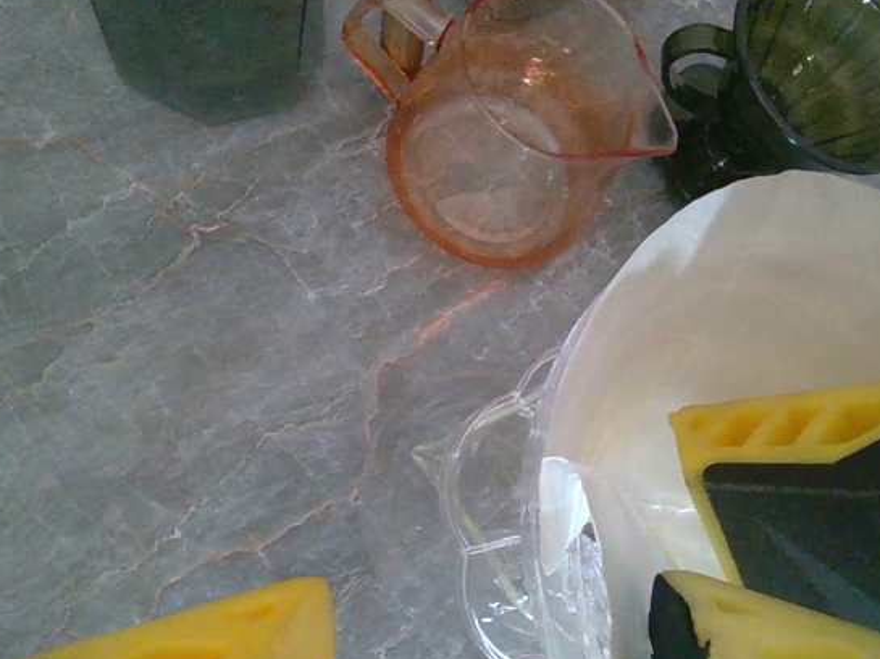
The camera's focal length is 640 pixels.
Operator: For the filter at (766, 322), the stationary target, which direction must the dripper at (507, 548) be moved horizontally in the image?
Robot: right
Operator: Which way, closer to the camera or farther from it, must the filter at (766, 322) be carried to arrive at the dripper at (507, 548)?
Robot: farther
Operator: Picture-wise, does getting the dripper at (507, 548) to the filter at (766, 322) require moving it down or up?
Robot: up
